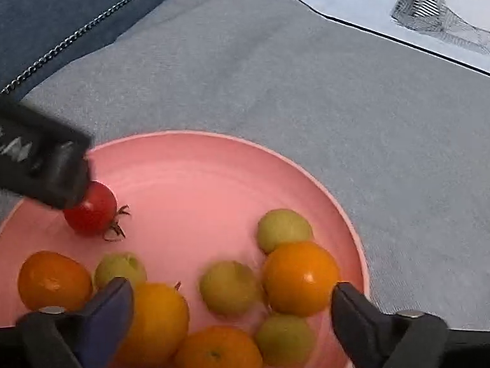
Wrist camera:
**Question:** Which has the larger distance to the camera, the small round tan fruit at (228, 286) or the orange at (217, 364)? Reply in plain English.
**Answer:** The small round tan fruit, it's more distant.

**Question:** What's the small round tan fruit at (228, 286)'s width? Reply in plain English.
**Answer:** Around 1.2 inches, I'd say.

**Question:** I need the actual distance from the orange at (217, 364) to the pink plate at (196, 195), not the on-screen one. Reply in plain English.
**Answer:** Just about 4.5 inches.

**Question:** From this vantage point, how far off is the pink plate at (196, 195)? Reply in plain English.
**Answer:** 11.0 inches or so.

